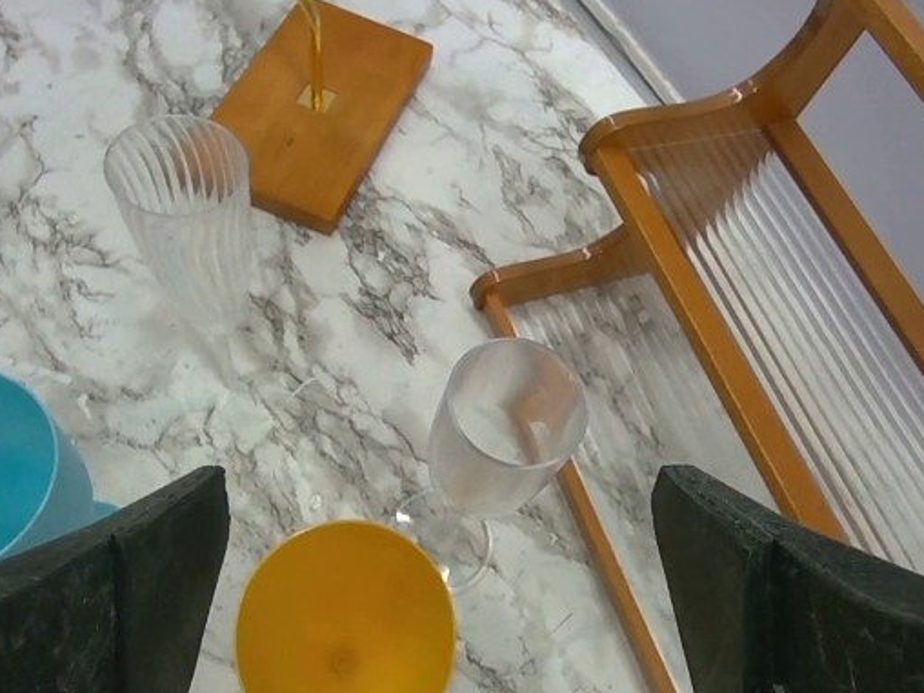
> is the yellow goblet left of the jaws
yes
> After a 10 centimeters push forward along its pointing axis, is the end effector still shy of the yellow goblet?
no
